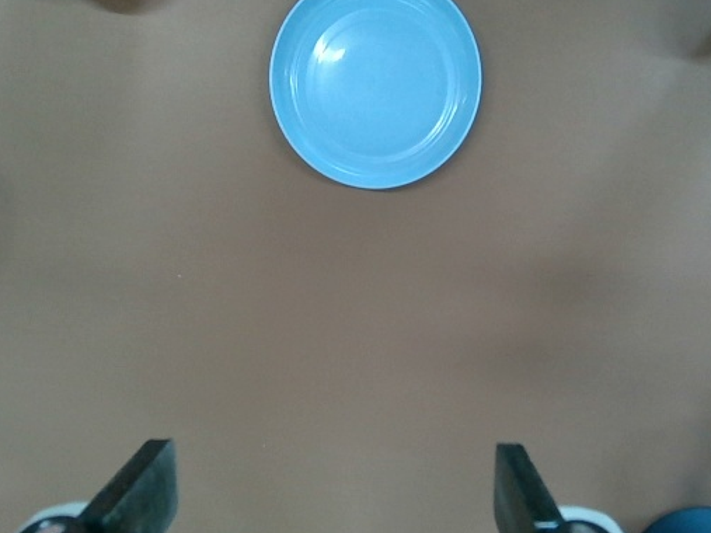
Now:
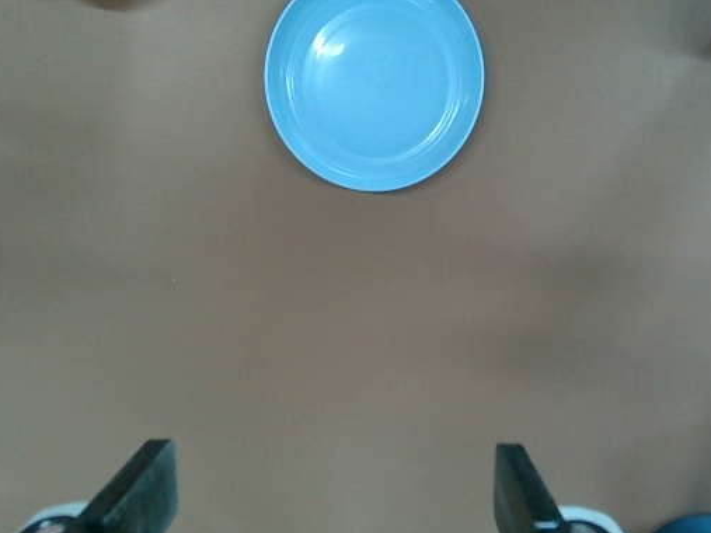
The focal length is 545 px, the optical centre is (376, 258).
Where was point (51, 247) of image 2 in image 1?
[59, 244]
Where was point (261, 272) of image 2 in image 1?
[264, 268]
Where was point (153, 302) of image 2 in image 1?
[158, 297]
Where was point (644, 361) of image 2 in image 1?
[638, 356]
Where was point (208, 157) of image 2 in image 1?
[213, 156]
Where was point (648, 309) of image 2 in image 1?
[642, 304]
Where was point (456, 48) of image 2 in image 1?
[454, 50]
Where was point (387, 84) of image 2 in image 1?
[388, 85]
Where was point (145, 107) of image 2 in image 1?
[152, 107]
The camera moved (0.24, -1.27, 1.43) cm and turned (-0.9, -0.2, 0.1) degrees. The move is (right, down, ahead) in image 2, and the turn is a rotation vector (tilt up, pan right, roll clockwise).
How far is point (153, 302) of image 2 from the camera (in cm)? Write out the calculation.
Same point in image 1: (158, 297)
Lens distortion: small
Without the rotation = (158, 297) rotated by (0.9, 0.2, -0.1) degrees = (160, 289)
Parallax in y = 289 - 302 = -13 px
Pixels from centre = 289 - 258 = 31 px
Depth = (focal length * move down - pixels from centre * move ahead) / parallax = (545 * (-1.27) - 31 * 1.43) / (-13) = (-692.15 - 44.33) / (-13) = -736.48 / (-13) = 56.7 cm
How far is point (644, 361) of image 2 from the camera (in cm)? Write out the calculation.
Same point in image 1: (638, 356)
Lens distortion: small
Without the rotation = (638, 356) rotated by (0.9, 0.2, -0.1) degrees = (640, 347)
Parallax in y = 347 - 361 = -14 px
Pixels from centre = 347 - 258 = 89 px
Depth = (focal length * move down - pixels from centre * move ahead) / parallax = (545 * (-1.27) - 89 * 1.43) / (-14) = (-692.15 - 127.27) / (-14) = -819.42 / (-14) = 58.5 cm
